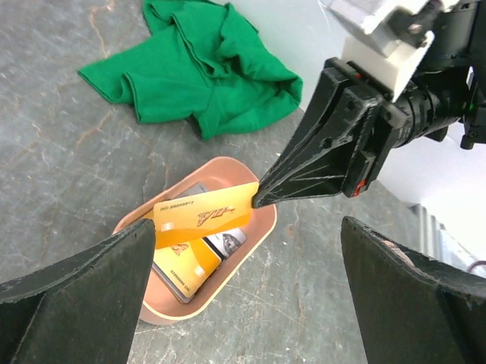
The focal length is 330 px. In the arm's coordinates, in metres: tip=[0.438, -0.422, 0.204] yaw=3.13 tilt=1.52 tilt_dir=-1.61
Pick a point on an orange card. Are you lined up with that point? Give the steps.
Orange card: at (204, 215)
Spot straight below the gripper: (133, 316)
Offset right in the picture ~ 0.019 m
Offset up in the picture ~ 0.057 m
Picture right, in the arm's axes = (cos(yaw), sin(yaw)) = (cos(3.13), sin(3.13)) = (-1.000, 0.012)
Picture up, in the arm's axes = (-sin(yaw), cos(yaw)) = (-0.012, -1.000)
Move = offset right * picture right + offset up * picture up = 0.019 * (-1.000, 0.012) + 0.057 * (-0.012, -1.000) = (-0.020, -0.057) m
New position = tip + move = (0.438, -0.422) + (-0.020, -0.057) = (0.418, -0.479) m
Length of the move = sqrt((-0.020)**2 + (-0.057)**2) = 0.060 m
Lined up (within 0.02 m)? 0.060 >= 0.02, so no
